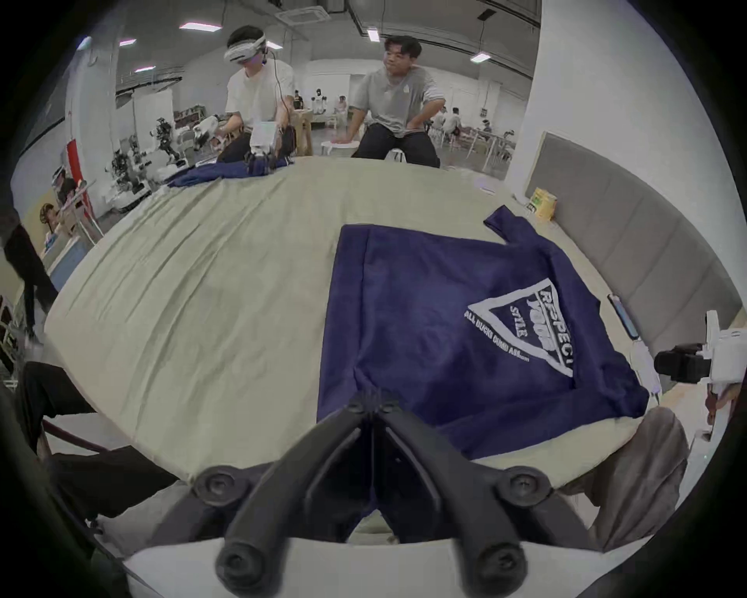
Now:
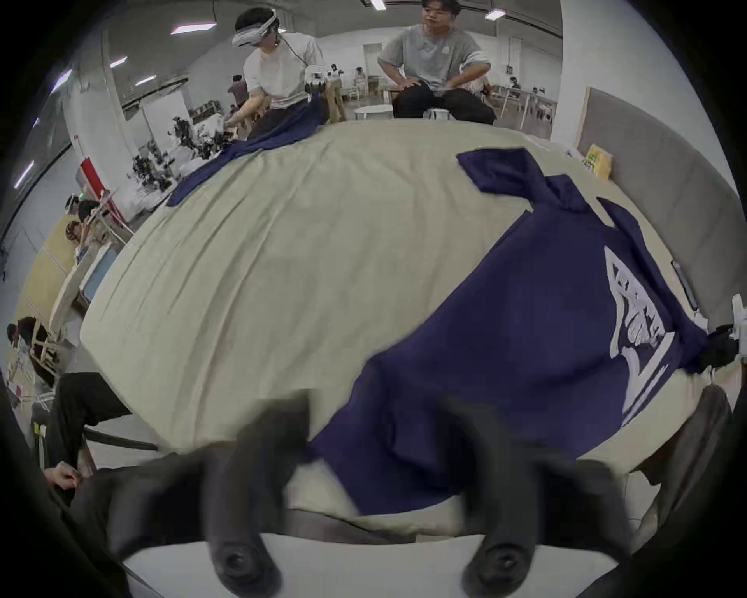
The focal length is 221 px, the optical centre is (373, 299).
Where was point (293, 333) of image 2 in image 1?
[216, 347]
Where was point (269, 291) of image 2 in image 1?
[204, 312]
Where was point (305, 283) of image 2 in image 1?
[231, 310]
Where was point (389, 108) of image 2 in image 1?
[355, 144]
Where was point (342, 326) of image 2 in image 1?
[251, 345]
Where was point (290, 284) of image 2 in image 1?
[220, 309]
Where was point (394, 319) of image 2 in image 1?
[288, 344]
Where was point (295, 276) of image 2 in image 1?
[225, 303]
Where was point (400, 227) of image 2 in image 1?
[312, 269]
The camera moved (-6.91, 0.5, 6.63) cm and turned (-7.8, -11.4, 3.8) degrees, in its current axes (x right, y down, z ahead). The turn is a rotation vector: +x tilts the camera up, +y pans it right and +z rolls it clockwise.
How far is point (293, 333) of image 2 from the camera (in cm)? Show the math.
Same point in image 1: (216, 347)
Lens distortion: too large to triangulate
Depth by eye: about 21.5 cm
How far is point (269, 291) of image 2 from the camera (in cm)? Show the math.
Same point in image 1: (204, 312)
Lens distortion: too large to triangulate
Depth by eye: about 24.8 cm
